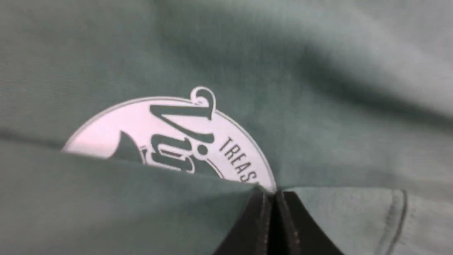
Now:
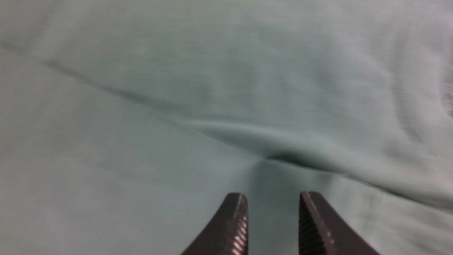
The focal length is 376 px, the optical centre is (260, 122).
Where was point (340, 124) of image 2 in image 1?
[406, 6]
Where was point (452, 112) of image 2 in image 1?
out of view
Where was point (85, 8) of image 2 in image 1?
out of view
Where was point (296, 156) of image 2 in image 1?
[318, 56]
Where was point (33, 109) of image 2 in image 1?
out of view
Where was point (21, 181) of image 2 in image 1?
out of view
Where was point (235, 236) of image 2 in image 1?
on the gripper
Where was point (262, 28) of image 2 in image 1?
out of view
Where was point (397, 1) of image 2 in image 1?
out of view
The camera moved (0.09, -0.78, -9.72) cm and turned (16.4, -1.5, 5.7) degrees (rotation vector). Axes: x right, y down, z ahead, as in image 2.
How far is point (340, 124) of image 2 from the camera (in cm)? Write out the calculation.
Match in image 1: (406, 6)
Lens distortion: small
With the camera's turn undone = (406, 6) rotated by (-16.4, 1.5, -5.7) degrees = (403, 103)
Shift in x = 403 − 340 = 63 px
Pixels from centre = 403 − 260 = 143 px
Depth = (focal length × move right − pixels from centre × move ahead) ÷ shift = (376 × 0.09 − 143 × (-9.72)) ÷ 63 = (33.84 − (-1389.96)) ÷ 63 = 1423.8 ÷ 63 = 22.6 cm
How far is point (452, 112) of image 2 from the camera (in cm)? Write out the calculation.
Match in image 1: out of view, so can't triangulate
Depth by eye ≈ 22.9 cm
